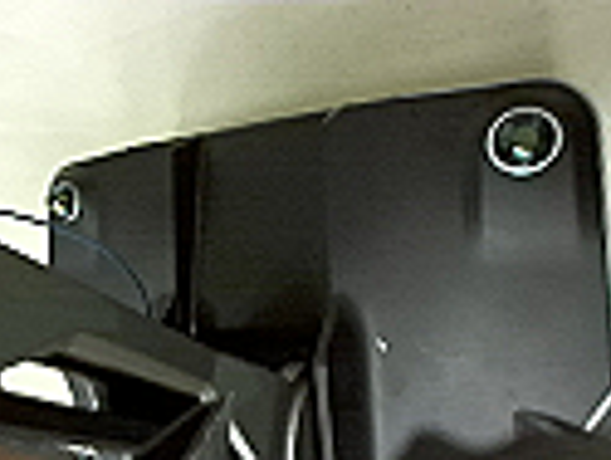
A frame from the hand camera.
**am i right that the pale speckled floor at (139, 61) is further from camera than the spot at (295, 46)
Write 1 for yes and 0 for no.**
1

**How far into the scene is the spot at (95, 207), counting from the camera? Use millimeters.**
The depth is 558 millimeters.

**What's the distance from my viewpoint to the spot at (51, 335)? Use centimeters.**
That's 19.1 centimeters.

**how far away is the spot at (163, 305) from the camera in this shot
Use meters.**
Its depth is about 0.500 meters.

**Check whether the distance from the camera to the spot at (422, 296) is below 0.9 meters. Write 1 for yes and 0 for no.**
1

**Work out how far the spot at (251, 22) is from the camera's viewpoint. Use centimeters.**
73.9 centimeters, roughly.

